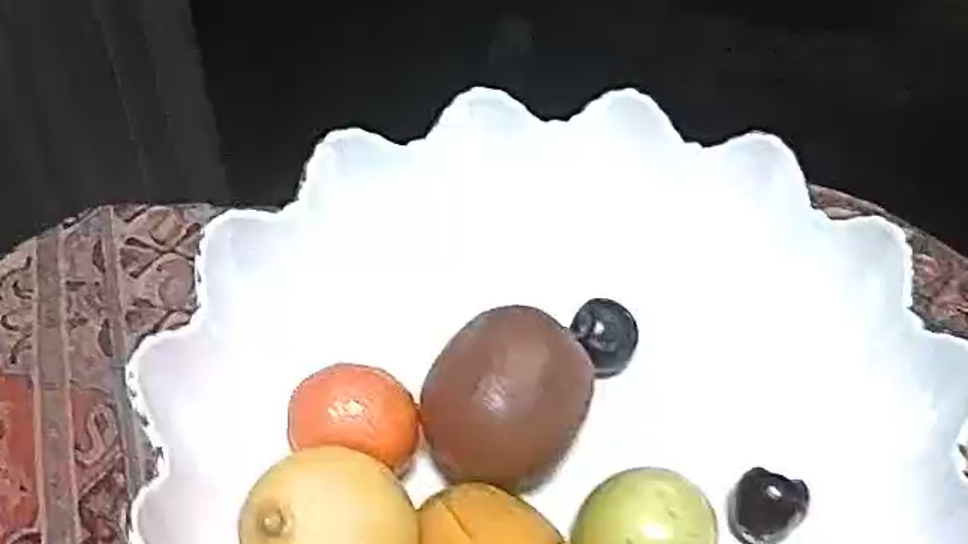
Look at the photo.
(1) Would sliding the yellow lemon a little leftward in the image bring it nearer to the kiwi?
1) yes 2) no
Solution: 2) no
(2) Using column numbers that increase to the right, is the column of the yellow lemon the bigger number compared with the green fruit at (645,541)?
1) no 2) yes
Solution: 1) no
